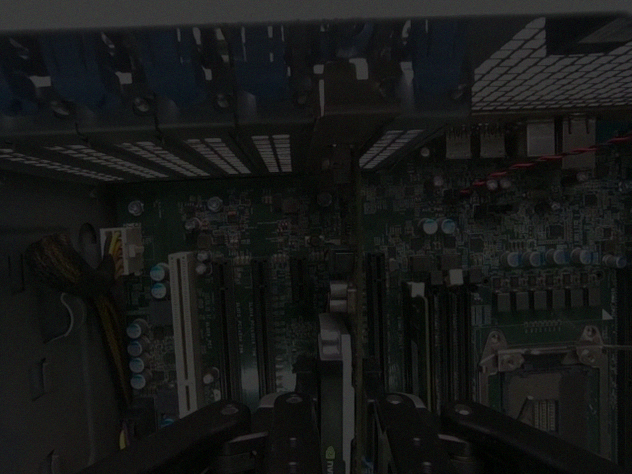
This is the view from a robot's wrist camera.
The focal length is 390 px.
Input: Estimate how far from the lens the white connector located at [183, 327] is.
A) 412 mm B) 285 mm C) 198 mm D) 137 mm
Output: C) 198 mm
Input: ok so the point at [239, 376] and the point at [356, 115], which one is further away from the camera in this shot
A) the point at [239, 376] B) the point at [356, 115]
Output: A) the point at [239, 376]
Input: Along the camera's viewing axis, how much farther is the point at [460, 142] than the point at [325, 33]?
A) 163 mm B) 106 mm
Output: B) 106 mm
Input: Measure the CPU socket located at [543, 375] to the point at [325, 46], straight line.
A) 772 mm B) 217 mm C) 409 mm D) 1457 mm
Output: B) 217 mm
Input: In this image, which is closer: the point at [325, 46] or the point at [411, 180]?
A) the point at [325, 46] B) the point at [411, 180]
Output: A) the point at [325, 46]
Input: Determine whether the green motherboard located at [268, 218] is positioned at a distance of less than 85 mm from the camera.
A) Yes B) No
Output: B) No
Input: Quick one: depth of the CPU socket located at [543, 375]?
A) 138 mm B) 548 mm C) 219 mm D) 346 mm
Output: C) 219 mm
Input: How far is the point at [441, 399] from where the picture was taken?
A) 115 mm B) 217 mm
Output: B) 217 mm
